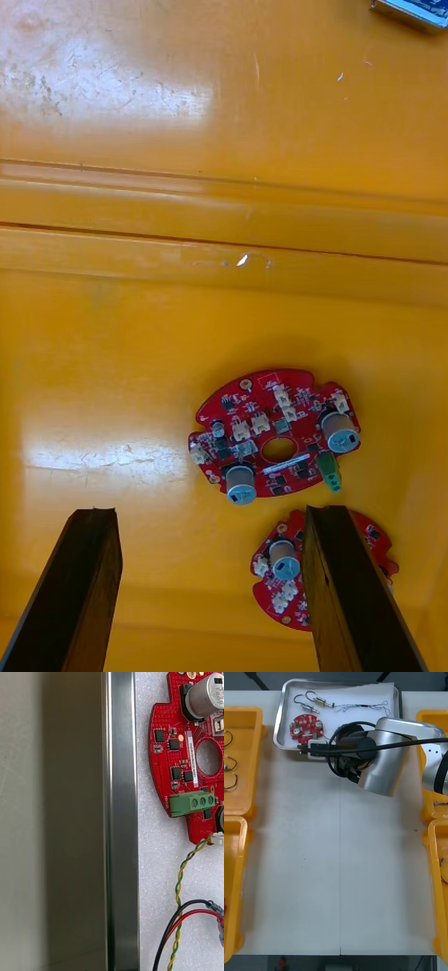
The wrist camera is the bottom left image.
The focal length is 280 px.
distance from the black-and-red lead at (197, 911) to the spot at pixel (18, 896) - 114mm
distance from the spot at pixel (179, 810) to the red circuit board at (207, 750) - 46mm
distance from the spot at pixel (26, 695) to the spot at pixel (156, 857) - 105mm
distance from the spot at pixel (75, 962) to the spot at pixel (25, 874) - 49mm
